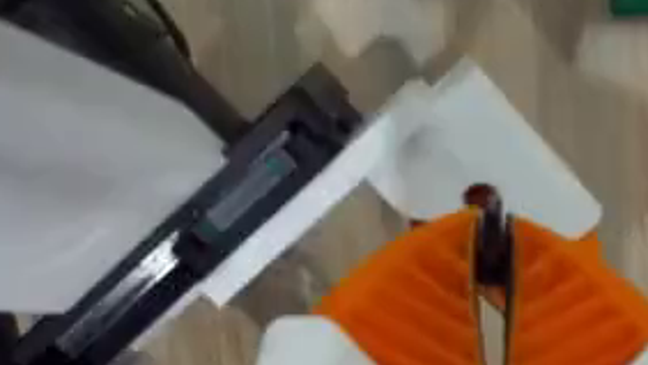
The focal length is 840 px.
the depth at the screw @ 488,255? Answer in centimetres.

roughly 17.8 centimetres

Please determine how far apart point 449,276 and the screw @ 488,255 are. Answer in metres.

roughly 0.012 metres

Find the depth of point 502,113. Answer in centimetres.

roughly 20.8 centimetres

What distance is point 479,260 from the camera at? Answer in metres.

roughly 0.178 metres

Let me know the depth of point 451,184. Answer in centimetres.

roughly 21.5 centimetres

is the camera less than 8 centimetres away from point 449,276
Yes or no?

no

